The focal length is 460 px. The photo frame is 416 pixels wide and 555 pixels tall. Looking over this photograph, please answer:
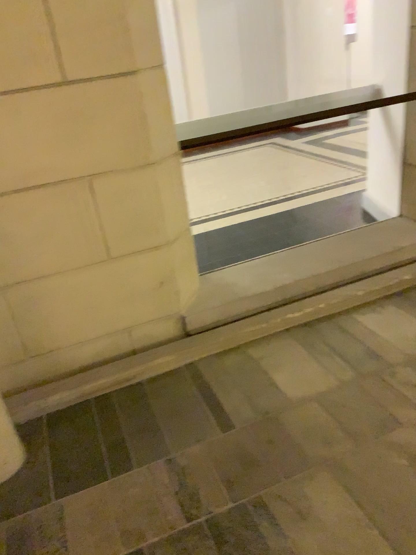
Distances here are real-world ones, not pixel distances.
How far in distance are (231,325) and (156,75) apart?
125cm

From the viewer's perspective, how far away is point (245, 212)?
405 cm

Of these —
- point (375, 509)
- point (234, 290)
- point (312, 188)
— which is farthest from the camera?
point (312, 188)

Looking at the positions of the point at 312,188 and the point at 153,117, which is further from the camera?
the point at 312,188

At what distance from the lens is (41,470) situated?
176 centimetres

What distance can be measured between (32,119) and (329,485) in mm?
1762

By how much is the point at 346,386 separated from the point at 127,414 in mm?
947

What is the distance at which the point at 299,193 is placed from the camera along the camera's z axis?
4.39 m

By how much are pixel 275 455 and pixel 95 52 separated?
1.70m

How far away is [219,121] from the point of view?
286 centimetres

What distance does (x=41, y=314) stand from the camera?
219cm

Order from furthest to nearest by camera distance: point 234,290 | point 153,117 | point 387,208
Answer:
point 387,208 > point 234,290 > point 153,117

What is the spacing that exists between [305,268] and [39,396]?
1597 millimetres

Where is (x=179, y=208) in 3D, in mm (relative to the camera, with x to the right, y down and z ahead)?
(-132, -309, 2248)

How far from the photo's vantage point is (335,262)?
108 inches

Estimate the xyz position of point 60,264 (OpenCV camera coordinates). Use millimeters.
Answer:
(-675, -32, 2127)

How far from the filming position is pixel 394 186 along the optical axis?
335 centimetres

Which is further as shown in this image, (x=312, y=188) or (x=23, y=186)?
(x=312, y=188)

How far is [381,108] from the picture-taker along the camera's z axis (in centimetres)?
315

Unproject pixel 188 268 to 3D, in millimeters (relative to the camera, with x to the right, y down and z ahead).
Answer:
(-98, -14, 2432)

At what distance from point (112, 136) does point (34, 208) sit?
458 mm

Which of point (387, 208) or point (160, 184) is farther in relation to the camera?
point (387, 208)

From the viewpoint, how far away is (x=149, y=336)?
244 cm
